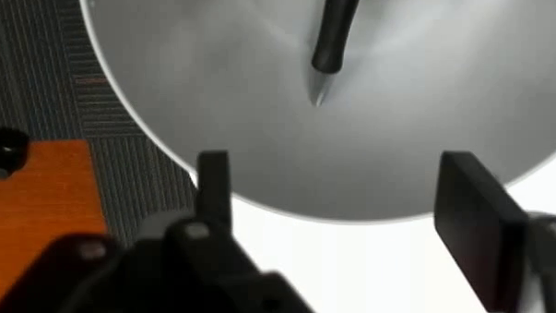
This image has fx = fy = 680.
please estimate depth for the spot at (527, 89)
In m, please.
0.240
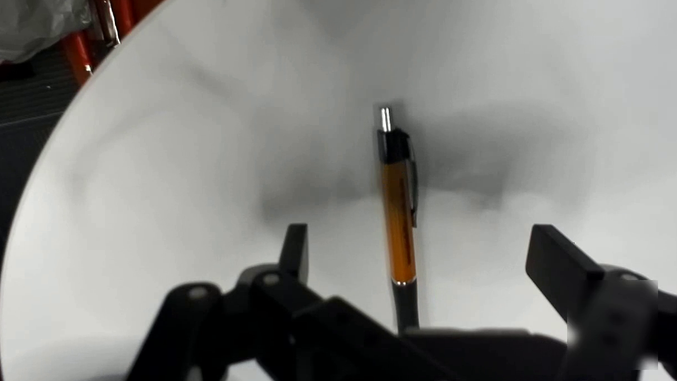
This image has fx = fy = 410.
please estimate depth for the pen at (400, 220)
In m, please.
0.190
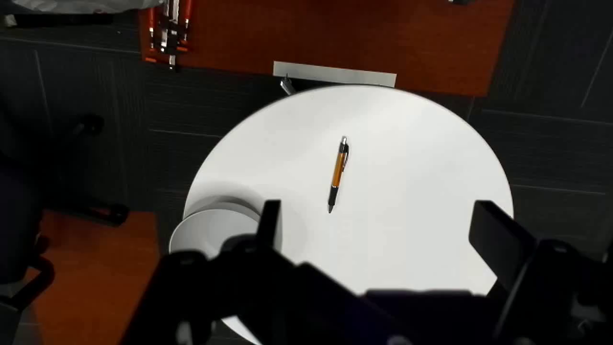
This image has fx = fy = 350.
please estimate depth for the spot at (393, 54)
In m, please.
1.220
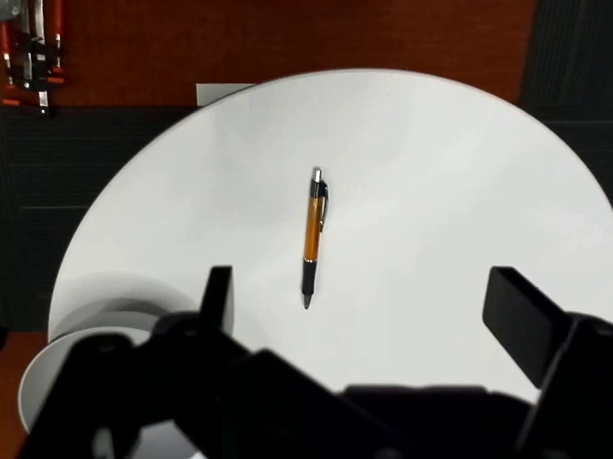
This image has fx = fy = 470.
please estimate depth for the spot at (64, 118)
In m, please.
1.057
